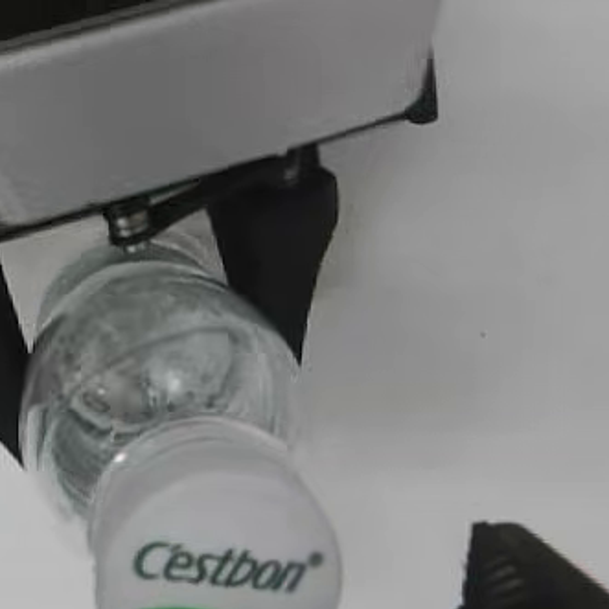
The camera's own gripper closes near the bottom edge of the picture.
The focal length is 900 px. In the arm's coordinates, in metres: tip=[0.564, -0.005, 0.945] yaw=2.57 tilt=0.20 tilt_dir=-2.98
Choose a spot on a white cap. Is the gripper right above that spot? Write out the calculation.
White cap: at (214, 582)
Spot straight below the gripper: (224, 597)
Gap right in the image ≈ -0.002 m
Gap up in the image ≈ 0.007 m
Image right, in the arm's axes = (cos(yaw), sin(yaw)) = (cos(2.57), sin(2.57)) = (-0.841, 0.541)
Image up, in the arm's axes = (-sin(yaw), cos(yaw)) = (-0.541, -0.841)
Move = gap right · image right + gap up · image up = -0.002 · (-0.841, 0.541) + 0.007 · (-0.541, -0.841) = (-0.002, -0.007) m
Target = tip + move = (0.564, -0.005) + (-0.002, -0.007) = (0.562, -0.012) m
Length of the move = √((-0.002)² + (-0.007)²) = 0.007 m
Lined up (within 0.02 m)? 0.007 < 0.02, so yes
